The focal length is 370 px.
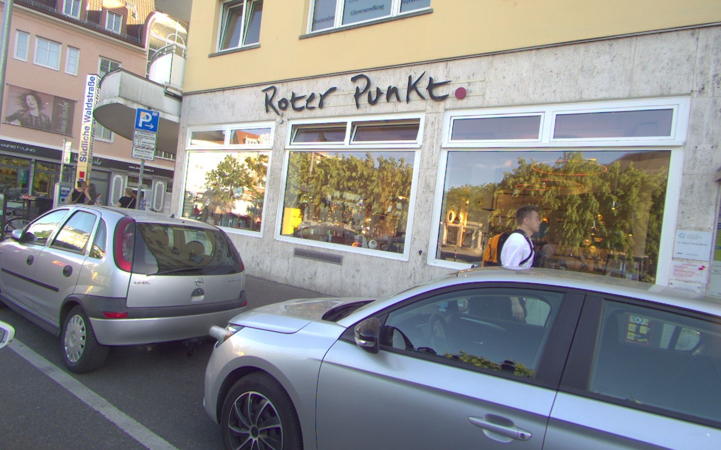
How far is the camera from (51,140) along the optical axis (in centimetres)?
2189

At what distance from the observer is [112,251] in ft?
10.5

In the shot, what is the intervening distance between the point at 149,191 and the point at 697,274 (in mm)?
28127

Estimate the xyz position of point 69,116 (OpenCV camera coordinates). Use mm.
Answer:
(-17596, -6871, 22305)

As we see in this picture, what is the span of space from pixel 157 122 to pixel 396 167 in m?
6.71

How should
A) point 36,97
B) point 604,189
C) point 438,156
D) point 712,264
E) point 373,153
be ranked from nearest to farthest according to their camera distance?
point 712,264 < point 438,156 < point 373,153 < point 604,189 < point 36,97

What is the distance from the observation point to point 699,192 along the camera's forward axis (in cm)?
464

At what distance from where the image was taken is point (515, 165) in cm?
955

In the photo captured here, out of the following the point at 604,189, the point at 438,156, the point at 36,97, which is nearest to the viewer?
the point at 438,156

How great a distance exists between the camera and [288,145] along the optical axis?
818 centimetres

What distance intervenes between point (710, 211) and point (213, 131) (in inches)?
387

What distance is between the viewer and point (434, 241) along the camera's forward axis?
21.1 ft

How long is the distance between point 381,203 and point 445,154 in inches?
230

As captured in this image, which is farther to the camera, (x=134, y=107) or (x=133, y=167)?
(x=133, y=167)

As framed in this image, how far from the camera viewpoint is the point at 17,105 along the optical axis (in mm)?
20856

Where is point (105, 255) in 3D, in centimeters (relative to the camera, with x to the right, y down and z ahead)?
(-256, 19, 370)

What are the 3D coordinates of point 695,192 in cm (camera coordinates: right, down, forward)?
(419, -51, 466)

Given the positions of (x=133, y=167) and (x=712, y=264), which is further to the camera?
(x=133, y=167)

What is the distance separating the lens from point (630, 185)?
1044 cm

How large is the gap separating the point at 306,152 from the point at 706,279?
6798 millimetres

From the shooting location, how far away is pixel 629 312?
1.58 meters

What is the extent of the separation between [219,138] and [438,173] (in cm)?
749

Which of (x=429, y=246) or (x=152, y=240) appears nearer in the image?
(x=152, y=240)
